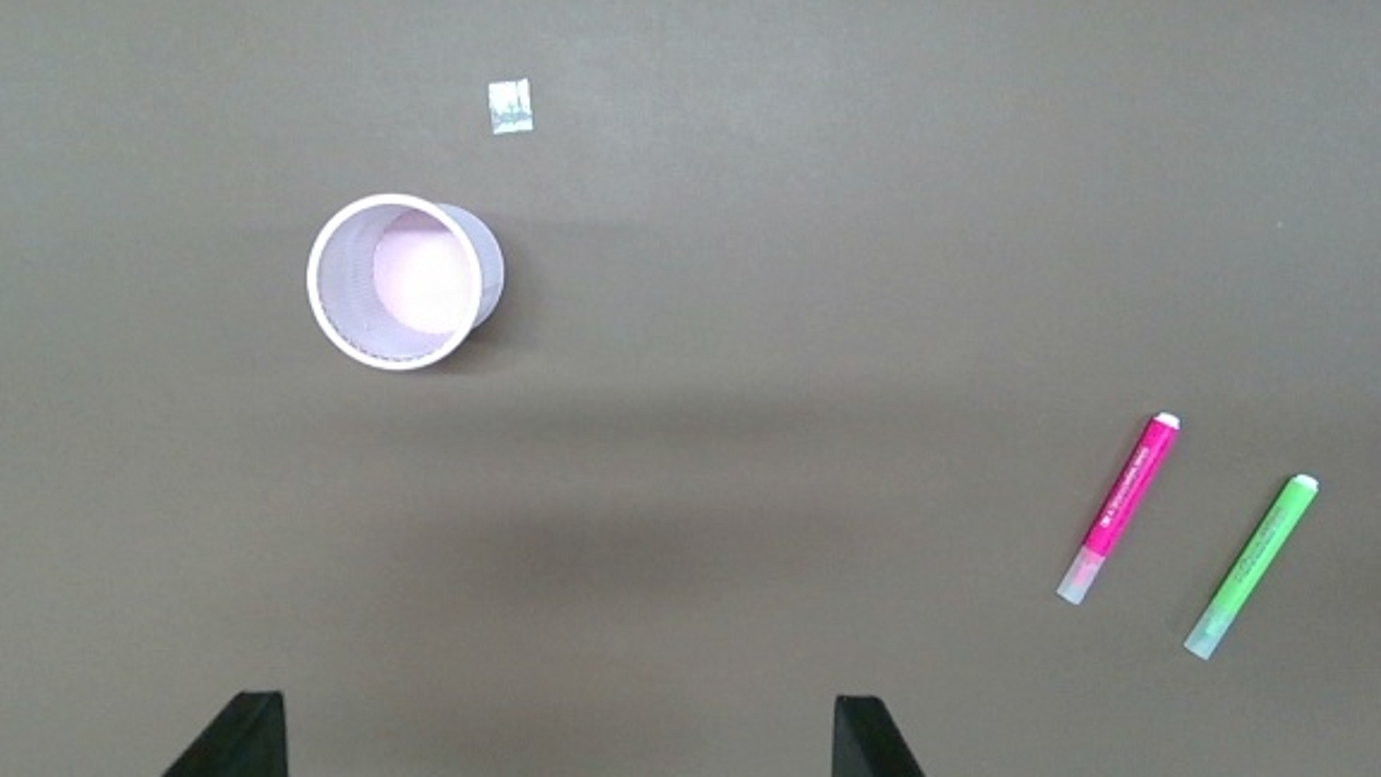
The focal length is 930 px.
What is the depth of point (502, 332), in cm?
57.6
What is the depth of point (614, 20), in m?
0.544
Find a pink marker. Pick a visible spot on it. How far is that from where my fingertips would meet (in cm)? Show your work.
Where the fingertips would meet: at (562, 716), depth ≈ 16.4 cm
Pink marker: at (1159, 432), depth ≈ 56.6 cm
Ahead = object depth - fingertip depth = 56.6 - 16.4 = 40.2 cm
Right of the fingertips ≈ 34.0 cm
Down from the fingertips ≈ -2.1 cm
Total distance = √(ahead² + right² + down²) = √(40.2² + 34.0² + (-2.1)²) = 52.7 cm
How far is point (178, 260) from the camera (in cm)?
57.5
